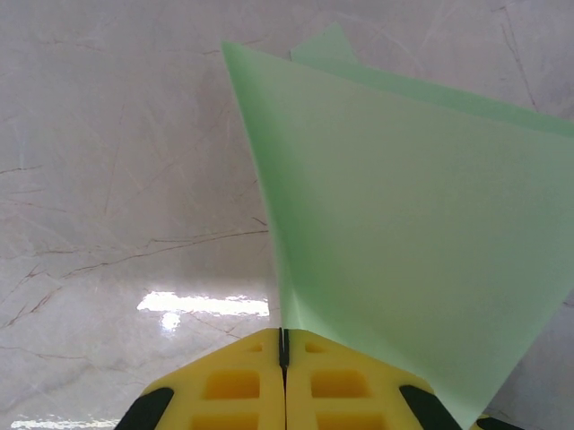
As for the point at 461,407 and the point at 54,317, the farther away is the point at 461,407.
Seen from the camera, of the point at 342,365 and the point at 296,28 the further one is the point at 296,28.
Taking depth into account, the green paper at 404,224 and the point at 461,407 are 8 centimetres apart.
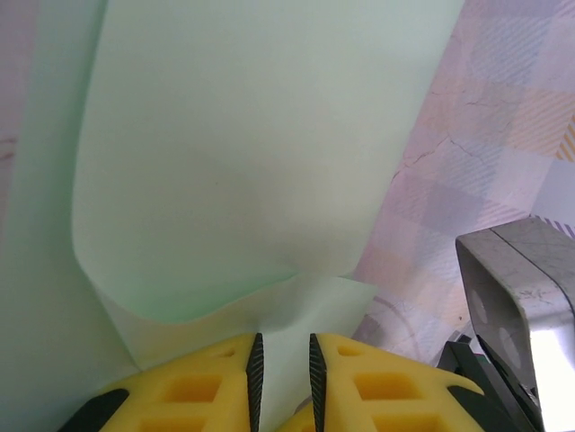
As for the point at 536,121 and the sheet at 243,153, the farther away is the point at 536,121.
Seen from the camera, of the point at 232,108 and the point at 455,352 the further one is the point at 455,352.
Taking depth into account, the point at 517,88 and the point at 128,365 are 23 centimetres apart.
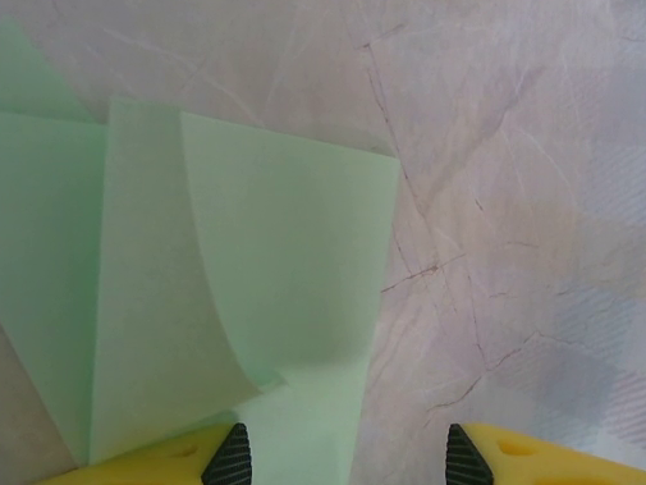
Seen from the camera, of the point at 598,399 and the paper at 260,270 the further one is the point at 598,399.
Taking depth into account, the point at 150,454 and the point at 218,140 are 5 centimetres apart.
